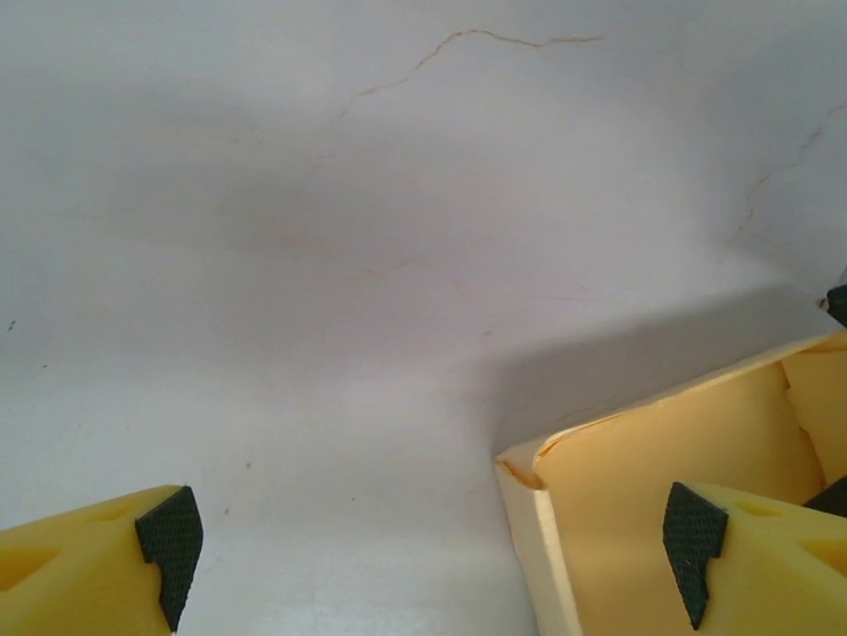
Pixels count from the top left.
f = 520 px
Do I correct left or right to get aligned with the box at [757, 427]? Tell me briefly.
For the box at [757, 427], it's right.
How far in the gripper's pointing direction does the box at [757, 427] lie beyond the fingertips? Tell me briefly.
11.4 centimetres ahead.
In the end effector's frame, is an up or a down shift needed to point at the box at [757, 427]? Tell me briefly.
Move the gripper down.
